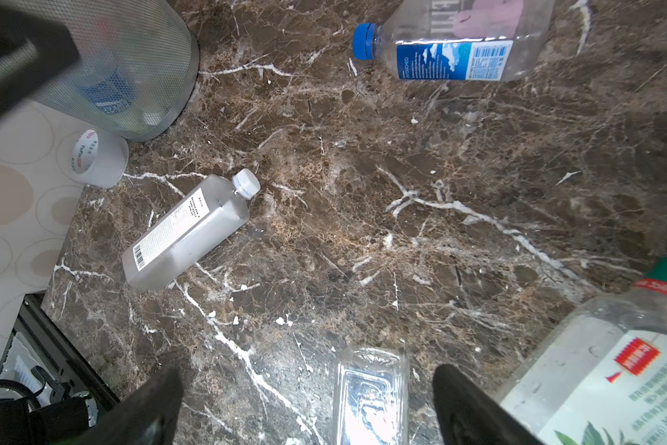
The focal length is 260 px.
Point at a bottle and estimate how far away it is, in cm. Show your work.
Position in the image: (212, 211)
Edges: (130, 284), (254, 174)
Apparent span = sqrt((254 - 130)**2 + (284 - 174)**2) = 166 px
Physical span ~ 20.5 cm
Distance from the camera = focal length * physical span / apparent span = 260 * 20.5 / 166 = 32.1 cm
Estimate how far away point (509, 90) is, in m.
0.245
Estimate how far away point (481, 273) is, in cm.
23.1
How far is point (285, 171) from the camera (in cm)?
33.1
